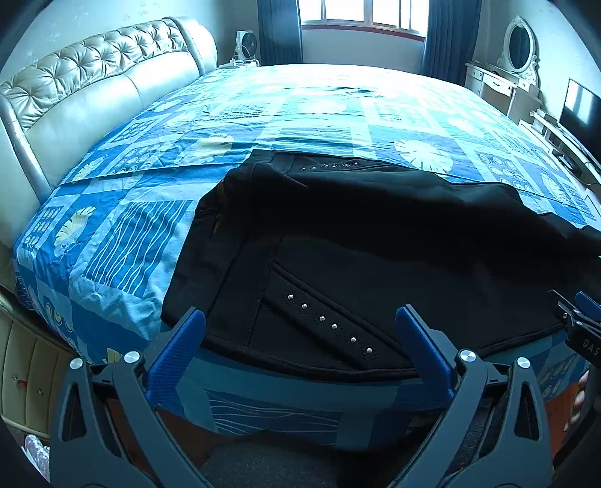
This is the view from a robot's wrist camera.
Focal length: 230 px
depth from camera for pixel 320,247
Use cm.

22.6 centimeters

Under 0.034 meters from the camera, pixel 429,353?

no

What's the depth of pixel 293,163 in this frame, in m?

0.334 meters

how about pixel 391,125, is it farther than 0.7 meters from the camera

no

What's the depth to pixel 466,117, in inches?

22.4 inches

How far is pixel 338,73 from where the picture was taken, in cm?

92.3 centimeters

